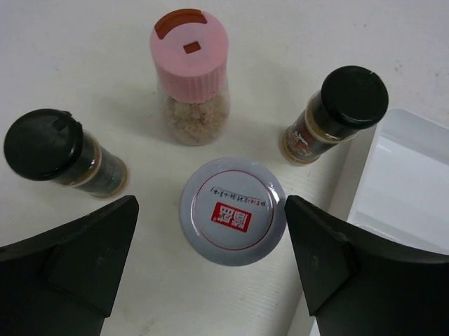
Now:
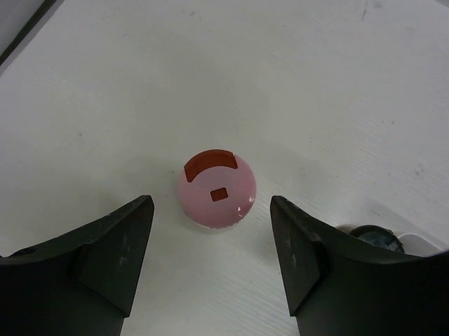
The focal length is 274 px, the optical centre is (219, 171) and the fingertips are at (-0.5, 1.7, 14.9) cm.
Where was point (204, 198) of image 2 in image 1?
[177, 53]
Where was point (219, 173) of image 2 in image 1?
[189, 29]
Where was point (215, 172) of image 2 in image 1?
[186, 28]
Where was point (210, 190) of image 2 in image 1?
[182, 45]
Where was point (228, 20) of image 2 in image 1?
out of view
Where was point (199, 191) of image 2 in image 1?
[172, 47]
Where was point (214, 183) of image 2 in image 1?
[186, 39]
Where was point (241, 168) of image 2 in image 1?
[211, 23]
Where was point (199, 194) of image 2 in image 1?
[172, 49]
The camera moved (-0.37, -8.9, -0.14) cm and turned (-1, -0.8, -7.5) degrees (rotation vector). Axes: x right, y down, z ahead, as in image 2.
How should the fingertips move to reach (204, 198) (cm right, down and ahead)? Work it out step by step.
Match in image 1: (177, 53)
Lens distortion: small
Without the rotation = (177, 53) rotated by (1, 0.8, 7.5) degrees = (197, 43)
Shift in y = 43 - 198 = -155 px
Pixels from centre = 43 - 171 = -128 px
Depth = (focal length * move down - pixels from centre * move ahead) / shift = (274 * (-8.9) - (-128) * (-0.14)) / (-155) = (-2438.6 - 17.92) / (-155) = -2456.52 / (-155) = 15.8 cm
Right of the camera = (x - centre x) * depth / focal length = (204 - 219) * 15.8 / 274 = -0.9 cm
Down from the camera = (y - centre y) * depth / focal length = (198 - 171) * 15.8 / 274 = 1.6 cm
From the fingertips = (right, down, depth) - fingertips = (-0.9, 1.6, 15.8) - (-0.5, 1.7, 14.9) = (-0.4, -0.1, 0.9) cm
If I closed now, would that point be between the fingertips? maybe
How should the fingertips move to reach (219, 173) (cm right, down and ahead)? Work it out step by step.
Match in image 1: (189, 29)
Lens distortion: small
Without the rotation = (189, 29) rotated by (1, 0.8, 7.5) degrees = (212, 21)
Shift in y = 21 - 173 = -152 px
Pixels from centre = 21 - 171 = -150 px
Depth = (focal length * move down - pixels from centre * move ahead) / shift = (274 * (-8.9) - (-150) * (-0.14)) / (-152) = (-2438.6 - 21) / (-152) = -2459.6 / (-152) = 16.2 cm
Right of the camera = (x - centre x) * depth / focal length = (219 - 219) * 16.2 / 274 = 0.0 cm
Down from the camera = (y - centre y) * depth / focal length = (173 - 171) * 16.2 / 274 = 0.1 cm
From the fingertips = (right, down, depth) - fingertips = (0.0, 0.1, 16.2) - (-0.5, 1.7, 14.9) = (0.5, -1.6, 1.3) cm
If I closed now, would that point be between the fingertips? no
